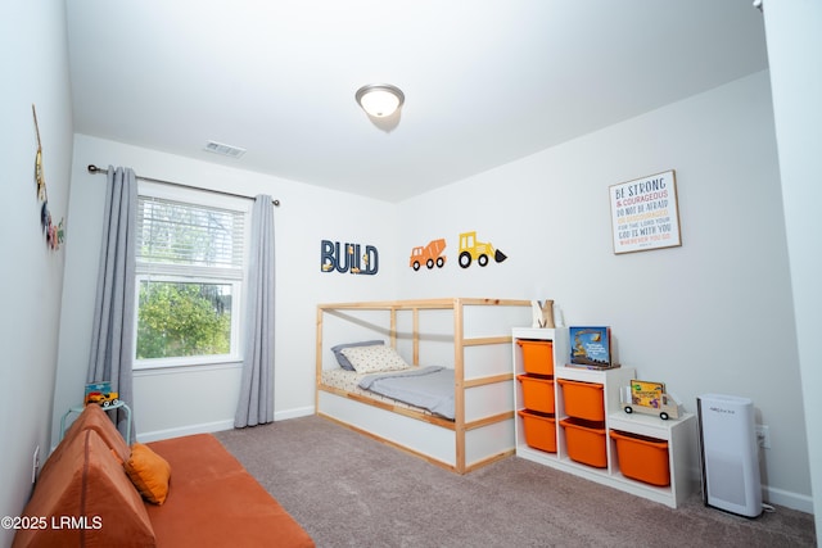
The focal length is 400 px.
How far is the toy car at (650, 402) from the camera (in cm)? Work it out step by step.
Edge pixels: (620, 395), (679, 406)
True span ~ 36.1 cm
Span in the image = sqrt((679 - 620)**2 + (406 - 395)**2) = 60 px
Distance from the camera = focal length * true span / span in the image = 400 * 36.1 / 60 = 240.7 cm
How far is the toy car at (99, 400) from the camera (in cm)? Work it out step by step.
Edge pixels: (85, 399), (118, 399)
True span ~ 22.5 cm
Span in the image = 118 - 85 = 33 px
Distance from the camera = focal length * true span / span in the image = 400 * 22.5 / 33 = 272.7 cm
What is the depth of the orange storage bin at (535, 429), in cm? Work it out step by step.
Edge pixels: (518, 411), (556, 452)
True span ~ 38.2 cm
Span in the image = sqrt((556 - 518)**2 + (452 - 411)**2) = 56 px
Distance from the camera = focal length * true span / span in the image = 400 * 38.2 / 56 = 272.9 cm
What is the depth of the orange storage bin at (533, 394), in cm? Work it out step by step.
Edge pixels: (537, 376), (537, 412)
True span ~ 25.2 cm
Span in the image = 412 - 376 = 36 px
Distance from the camera = focal length * true span / span in the image = 400 * 25.2 / 36 = 280.0 cm
